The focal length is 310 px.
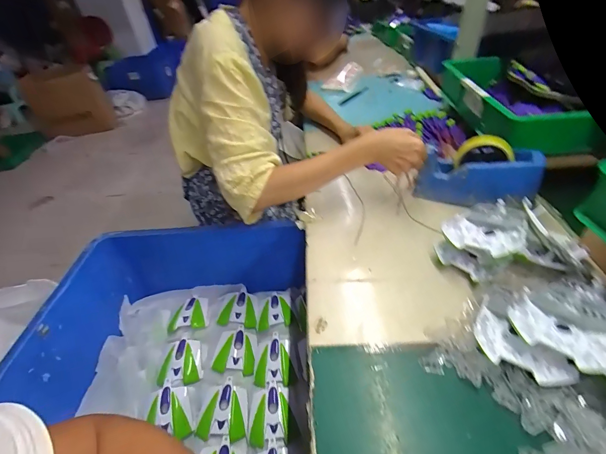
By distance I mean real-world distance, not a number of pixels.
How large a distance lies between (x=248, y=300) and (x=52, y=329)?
37.7 centimetres

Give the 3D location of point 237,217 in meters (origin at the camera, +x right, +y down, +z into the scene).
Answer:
(-0.161, -0.024, 0.753)

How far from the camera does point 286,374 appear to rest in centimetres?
62.4

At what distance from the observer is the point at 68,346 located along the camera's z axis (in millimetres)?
570

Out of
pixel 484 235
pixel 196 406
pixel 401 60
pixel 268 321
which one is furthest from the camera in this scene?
pixel 401 60

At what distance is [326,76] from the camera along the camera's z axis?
1307 millimetres

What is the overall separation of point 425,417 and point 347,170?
38.4 cm

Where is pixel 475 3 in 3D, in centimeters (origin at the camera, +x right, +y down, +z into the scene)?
(40.4, -52.5, 71.8)

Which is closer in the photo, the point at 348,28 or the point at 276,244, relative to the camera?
the point at 276,244

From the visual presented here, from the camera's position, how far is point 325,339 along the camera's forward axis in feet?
1.36

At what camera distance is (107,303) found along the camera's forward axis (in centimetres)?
68.1

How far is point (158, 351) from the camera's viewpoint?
2.248ft

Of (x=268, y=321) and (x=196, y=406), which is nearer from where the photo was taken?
(x=196, y=406)

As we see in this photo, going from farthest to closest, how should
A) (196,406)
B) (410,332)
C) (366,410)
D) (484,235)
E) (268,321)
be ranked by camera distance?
(268,321) > (196,406) > (484,235) > (410,332) > (366,410)

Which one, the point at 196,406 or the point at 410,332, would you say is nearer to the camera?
the point at 410,332

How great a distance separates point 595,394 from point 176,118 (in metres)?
0.75

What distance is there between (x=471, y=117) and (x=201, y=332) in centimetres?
79.6

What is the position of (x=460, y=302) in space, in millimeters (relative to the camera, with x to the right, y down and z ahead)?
(223, 108, 434)

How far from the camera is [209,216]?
2.496 ft

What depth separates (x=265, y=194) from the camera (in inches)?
20.49

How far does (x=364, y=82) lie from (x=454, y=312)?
0.93 meters

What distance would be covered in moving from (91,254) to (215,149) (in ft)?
1.20

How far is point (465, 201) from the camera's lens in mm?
566
